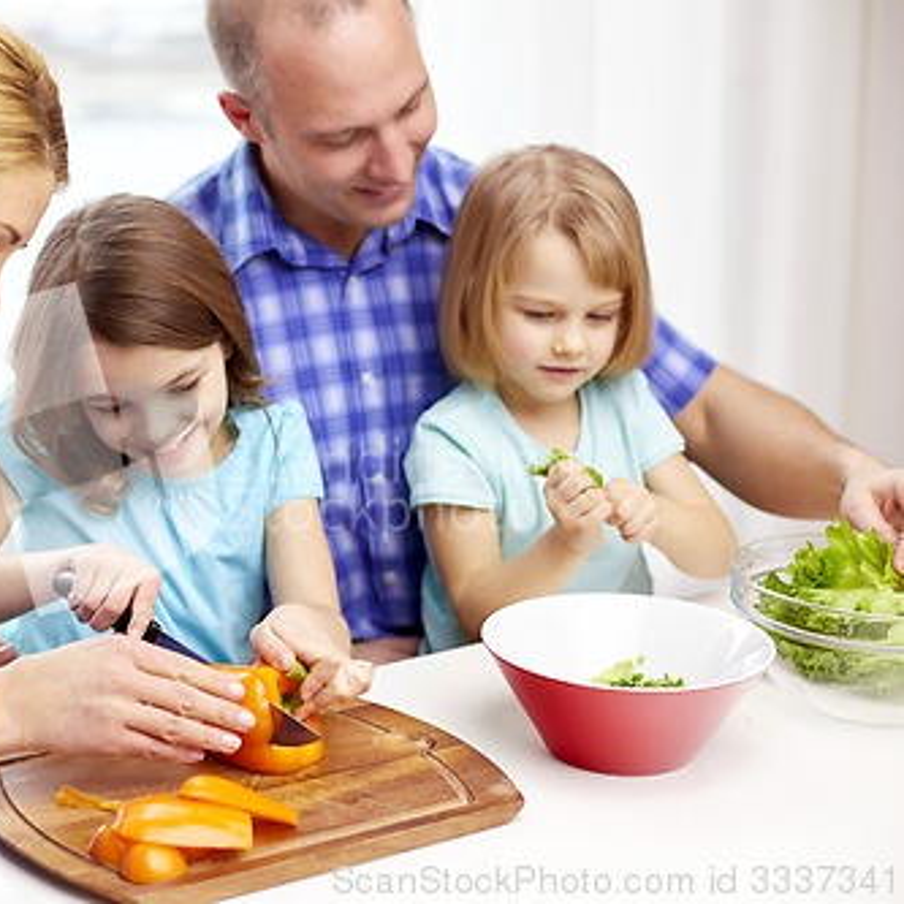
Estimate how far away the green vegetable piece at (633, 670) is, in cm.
131.2
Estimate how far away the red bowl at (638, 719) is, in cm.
131.5
